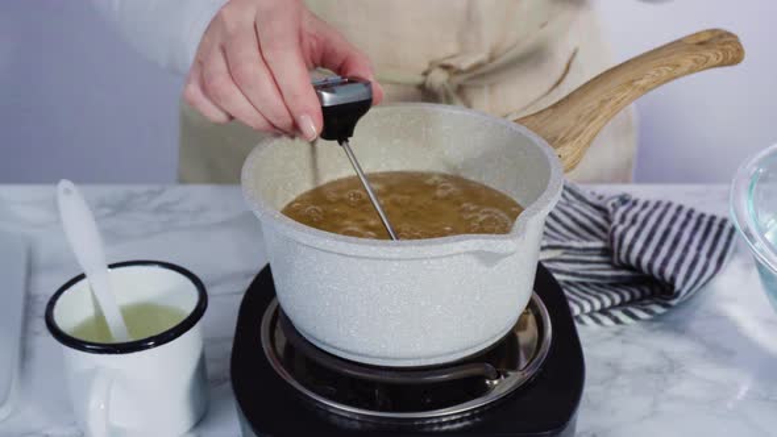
Question: Whats the length of the pot rim
Options: 14.1 in | 5.9 in | 3.9 in | 9.1 in
Answer: 5.9 in

Question: For my lab report, what is the width of the wood grain handle at (x=626, y=90)?
Options: 1.9 in | 7.7 in | 3.8 in | 1.0 in
Answer: 1.0 in

Question: How far from the camera would you say the pot rim is?
Options: 27.1 in | 51.2 in
Answer: 27.1 in

Question: The bubbling caramel: how long?
Options: 5.5 in | 2.7 in | 1.9 in | 3.9 in
Answer: 5.5 in

